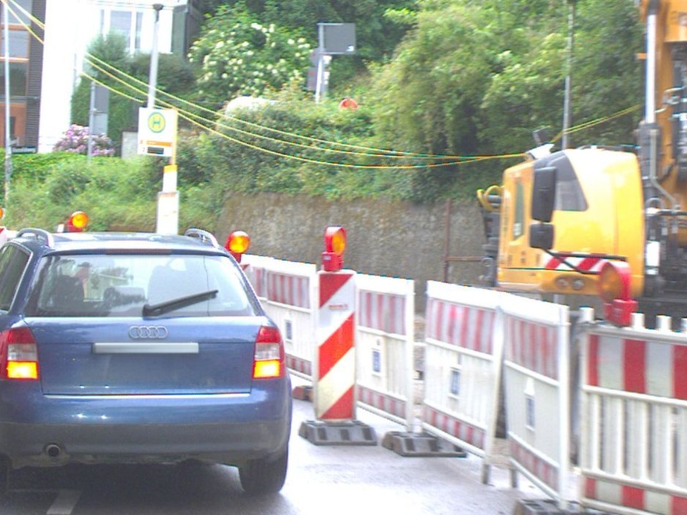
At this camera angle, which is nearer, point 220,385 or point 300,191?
point 220,385

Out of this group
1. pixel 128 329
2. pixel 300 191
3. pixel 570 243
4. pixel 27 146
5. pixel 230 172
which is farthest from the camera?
pixel 27 146

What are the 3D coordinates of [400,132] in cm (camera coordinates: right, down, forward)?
(102, -221, 4484)

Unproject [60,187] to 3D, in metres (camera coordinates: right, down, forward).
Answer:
(-6.51, -1.60, 57.74)

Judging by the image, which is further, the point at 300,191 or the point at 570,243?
the point at 300,191

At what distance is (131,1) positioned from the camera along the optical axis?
7589 centimetres

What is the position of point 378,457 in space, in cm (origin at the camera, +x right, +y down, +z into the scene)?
(23, 128, 1618)

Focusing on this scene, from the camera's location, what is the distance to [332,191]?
4615 centimetres

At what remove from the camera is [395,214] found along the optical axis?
4384cm

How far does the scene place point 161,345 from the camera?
1240cm

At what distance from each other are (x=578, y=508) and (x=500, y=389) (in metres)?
2.74

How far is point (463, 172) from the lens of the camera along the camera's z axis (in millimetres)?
41960

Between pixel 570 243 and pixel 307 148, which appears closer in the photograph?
pixel 570 243

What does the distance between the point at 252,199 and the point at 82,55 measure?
25639 millimetres

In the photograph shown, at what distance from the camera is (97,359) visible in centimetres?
1236

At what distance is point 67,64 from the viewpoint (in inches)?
2884

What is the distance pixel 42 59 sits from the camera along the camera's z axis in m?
73.3

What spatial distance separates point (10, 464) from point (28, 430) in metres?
0.40

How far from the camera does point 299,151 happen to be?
47586 mm

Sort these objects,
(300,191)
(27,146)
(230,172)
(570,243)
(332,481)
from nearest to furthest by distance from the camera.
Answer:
(332,481) < (570,243) < (300,191) < (230,172) < (27,146)

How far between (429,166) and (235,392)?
29.9 meters

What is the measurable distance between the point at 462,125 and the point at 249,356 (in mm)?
27904

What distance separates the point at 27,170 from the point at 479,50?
3246cm
